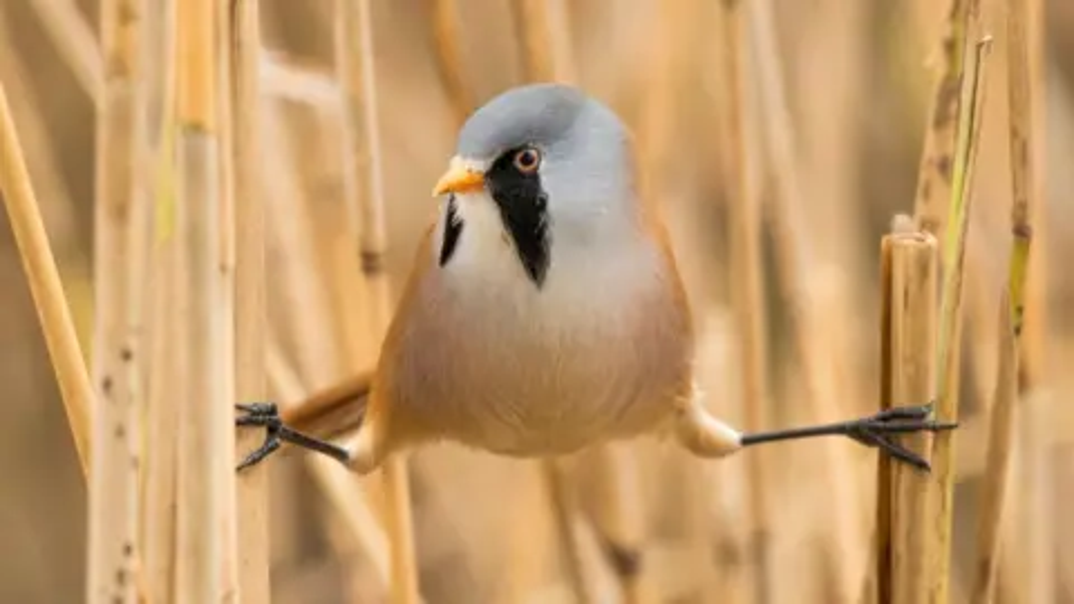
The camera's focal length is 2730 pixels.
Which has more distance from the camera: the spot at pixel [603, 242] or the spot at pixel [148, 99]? The spot at pixel [603, 242].
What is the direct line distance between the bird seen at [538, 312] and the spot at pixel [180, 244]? About 9.1cm.
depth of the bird About 45.1cm.
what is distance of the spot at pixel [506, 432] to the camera About 47.0cm.
